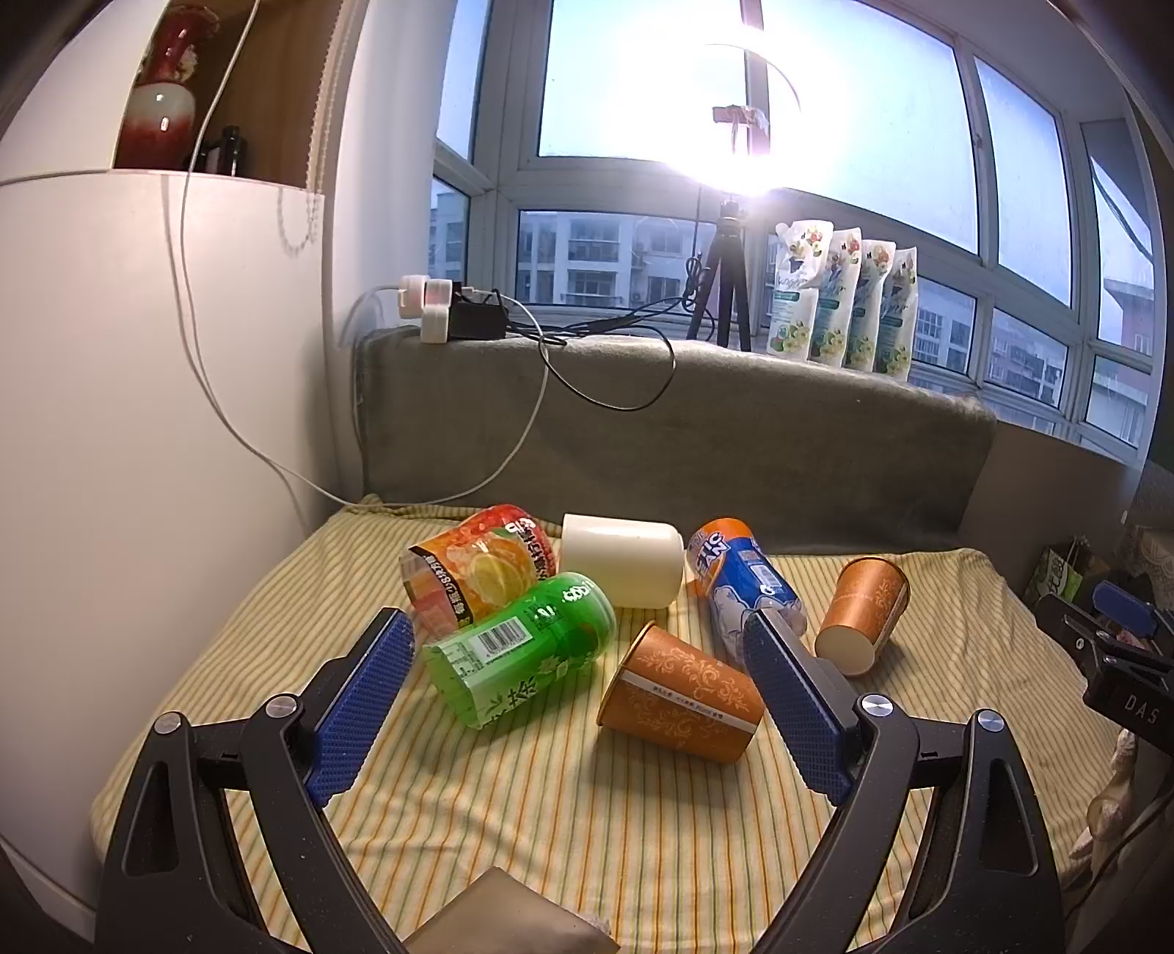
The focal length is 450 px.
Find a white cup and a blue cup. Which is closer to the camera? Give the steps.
White cup: at (622, 560), depth ≈ 33.5 cm
Blue cup: at (745, 588), depth ≈ 30.0 cm
Compare the depths: 30.0 < 33.5
Closer: blue cup
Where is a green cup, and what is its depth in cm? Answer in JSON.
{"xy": [522, 650], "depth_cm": 24.6}
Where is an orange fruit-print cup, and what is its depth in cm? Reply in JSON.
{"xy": [478, 573], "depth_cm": 28.9}
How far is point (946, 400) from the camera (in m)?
0.425
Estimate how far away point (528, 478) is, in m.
0.494
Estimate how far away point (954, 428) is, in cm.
42.6
